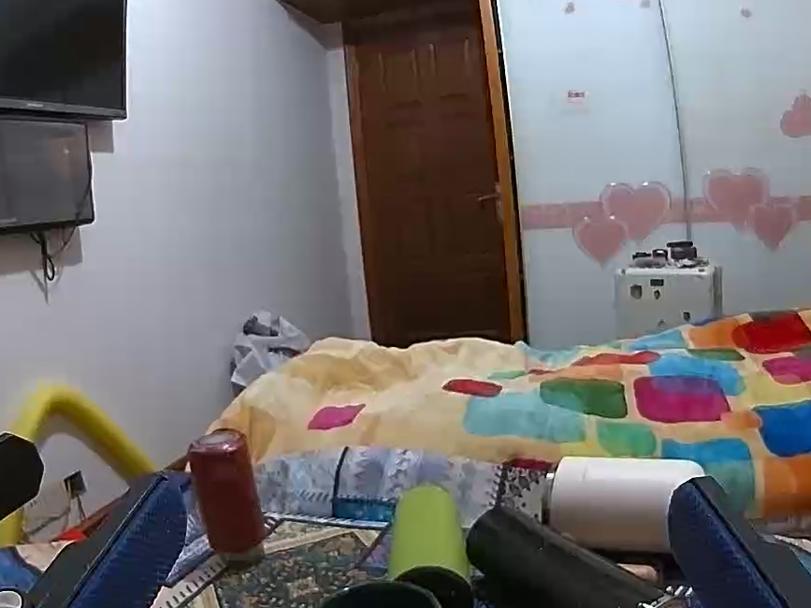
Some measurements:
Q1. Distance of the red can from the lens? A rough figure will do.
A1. 0.49 meters

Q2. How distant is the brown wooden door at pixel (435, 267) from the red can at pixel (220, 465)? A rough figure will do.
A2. 2.63 meters

